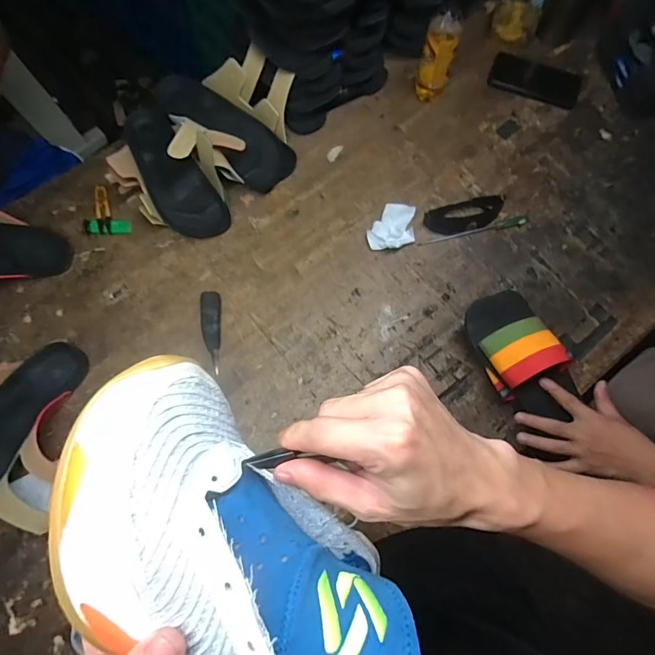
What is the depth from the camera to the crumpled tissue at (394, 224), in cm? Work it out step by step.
Edges: (366, 233), (414, 233)
Physical size across the line of sight ~ 8.3 cm
Size in the image = 414 - 366 = 48 px
Focal length ~ 420 px
Distance = focal length * physical size / size in the image = 420 * 8.3 / 48 = 72.6 cm
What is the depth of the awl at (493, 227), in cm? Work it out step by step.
Edges: (418, 244), (528, 219)
Physical size across the line of sight ~ 19.6 cm
Size in the image = sqrt((528 - 418)**2 + (244 - 219)**2) = 113 px
Distance = focal length * physical size / size in the image = 420 * 19.6 / 113 = 72.8 cm
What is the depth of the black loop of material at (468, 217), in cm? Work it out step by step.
Edges: (422, 224), (504, 203)
Physical size across the line of sight ~ 14.6 cm
Size in the image = sqrt((504 - 422)**2 + (224 - 203)**2) = 85 px
Distance = focal length * physical size / size in the image = 420 * 14.6 / 85 = 72.1 cm
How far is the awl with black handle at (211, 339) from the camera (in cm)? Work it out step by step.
Edges: (216, 291), (216, 376)
Physical size across the line of sight ~ 13.6 cm
Size in the image = 376 - 291 = 85 px
Distance = focal length * physical size / size in the image = 420 * 13.6 / 85 = 67.2 cm
